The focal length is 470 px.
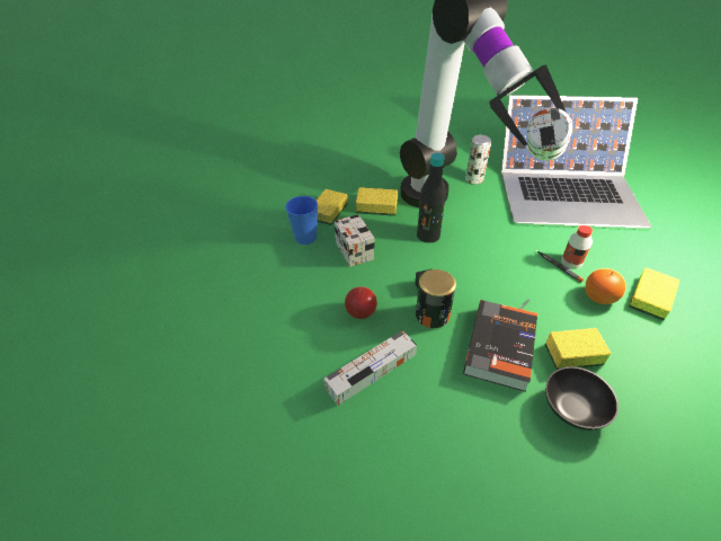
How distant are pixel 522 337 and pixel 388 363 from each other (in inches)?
10.86

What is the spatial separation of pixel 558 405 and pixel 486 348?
0.527 feet

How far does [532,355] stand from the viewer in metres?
0.911

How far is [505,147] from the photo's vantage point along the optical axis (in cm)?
137.4

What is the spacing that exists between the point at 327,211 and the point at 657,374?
2.685ft

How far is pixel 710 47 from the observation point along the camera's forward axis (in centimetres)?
208.6

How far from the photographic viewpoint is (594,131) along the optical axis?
1345 millimetres

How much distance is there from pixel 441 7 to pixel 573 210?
63.1 cm

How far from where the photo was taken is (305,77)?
1919 mm

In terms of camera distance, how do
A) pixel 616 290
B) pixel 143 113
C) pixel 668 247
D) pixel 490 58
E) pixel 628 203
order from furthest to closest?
pixel 143 113, pixel 628 203, pixel 668 247, pixel 616 290, pixel 490 58

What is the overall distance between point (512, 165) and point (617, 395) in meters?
0.738

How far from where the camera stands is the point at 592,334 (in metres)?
0.937

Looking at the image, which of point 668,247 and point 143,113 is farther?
point 143,113

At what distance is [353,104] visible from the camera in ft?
5.721

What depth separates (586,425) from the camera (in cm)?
83.4

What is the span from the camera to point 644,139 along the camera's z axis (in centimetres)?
154.1

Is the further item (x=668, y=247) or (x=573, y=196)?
(x=573, y=196)

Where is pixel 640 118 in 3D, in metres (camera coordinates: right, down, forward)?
(0.969, -0.525, 1.638)

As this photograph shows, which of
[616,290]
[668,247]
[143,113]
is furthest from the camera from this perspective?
[143,113]

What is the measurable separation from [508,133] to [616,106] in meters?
0.300

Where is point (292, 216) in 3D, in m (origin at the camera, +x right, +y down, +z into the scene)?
(-0.163, -0.128, 1.128)

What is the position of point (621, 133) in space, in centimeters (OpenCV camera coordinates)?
(74.0, -38.8, 134.2)

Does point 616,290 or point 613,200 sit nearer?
point 616,290
